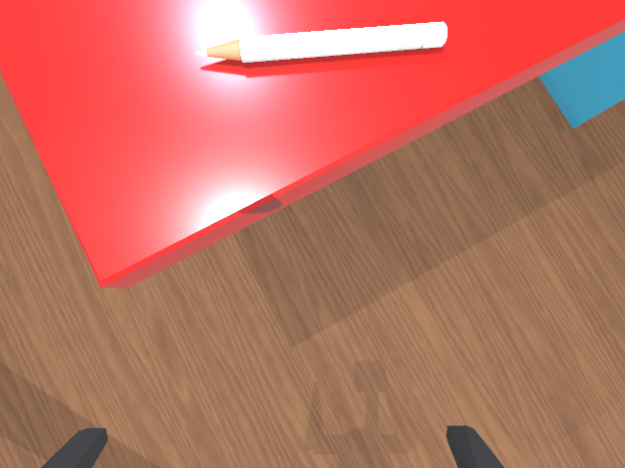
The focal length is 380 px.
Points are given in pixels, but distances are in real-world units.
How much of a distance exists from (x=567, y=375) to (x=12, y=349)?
4.686 feet

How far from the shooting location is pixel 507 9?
182 millimetres

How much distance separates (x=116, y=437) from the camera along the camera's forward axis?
3.079 ft

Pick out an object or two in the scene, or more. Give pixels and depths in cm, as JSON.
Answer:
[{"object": "pen", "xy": [331, 43], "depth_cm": 16.5}]

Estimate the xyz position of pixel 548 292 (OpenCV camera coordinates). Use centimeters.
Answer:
(63.9, 15.8, 104.1)

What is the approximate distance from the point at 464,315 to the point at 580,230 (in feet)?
1.36

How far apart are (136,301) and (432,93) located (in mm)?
991

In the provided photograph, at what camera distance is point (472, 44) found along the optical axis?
7.01 inches

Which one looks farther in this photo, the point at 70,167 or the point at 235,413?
the point at 235,413

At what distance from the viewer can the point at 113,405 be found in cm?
94.9

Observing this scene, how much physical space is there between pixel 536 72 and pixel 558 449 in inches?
44.55

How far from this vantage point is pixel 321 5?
17.8 centimetres

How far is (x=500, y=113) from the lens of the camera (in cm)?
111.3

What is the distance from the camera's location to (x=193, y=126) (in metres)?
0.17

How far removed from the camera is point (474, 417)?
984 millimetres

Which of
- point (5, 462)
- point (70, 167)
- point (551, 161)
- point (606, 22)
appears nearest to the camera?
point (70, 167)

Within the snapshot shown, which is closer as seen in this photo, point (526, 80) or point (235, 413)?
point (526, 80)

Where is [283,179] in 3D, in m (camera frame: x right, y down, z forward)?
(-0.012, -0.023, 0.164)
